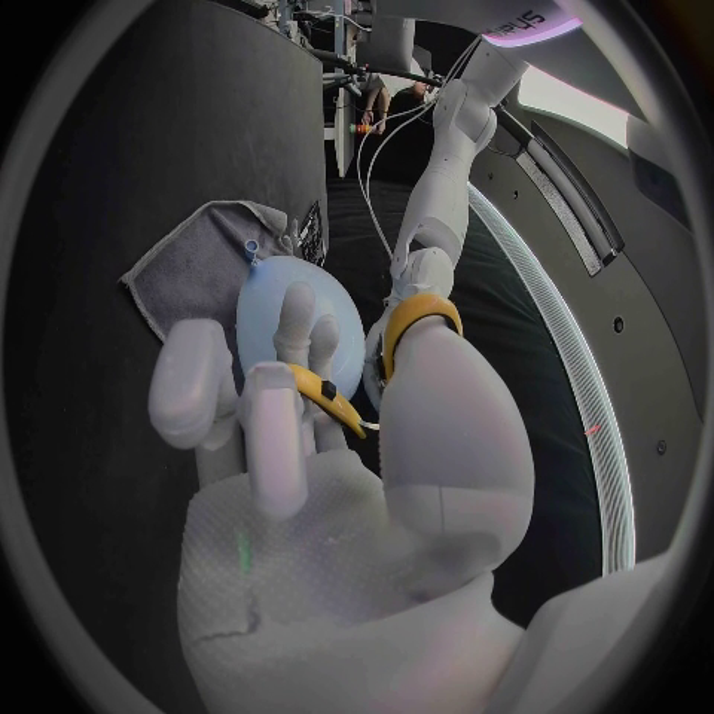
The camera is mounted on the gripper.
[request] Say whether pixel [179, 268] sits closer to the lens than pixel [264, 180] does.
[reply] yes
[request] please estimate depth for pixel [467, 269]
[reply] around 133.8 cm
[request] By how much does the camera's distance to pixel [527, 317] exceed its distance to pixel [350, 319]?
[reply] around 89.7 cm
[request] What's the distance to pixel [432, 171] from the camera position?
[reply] around 25.6 cm
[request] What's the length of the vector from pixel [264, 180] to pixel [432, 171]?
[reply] around 27.1 cm
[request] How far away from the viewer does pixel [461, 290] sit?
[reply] around 121.5 cm
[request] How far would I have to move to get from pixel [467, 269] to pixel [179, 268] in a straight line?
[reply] around 166.5 cm
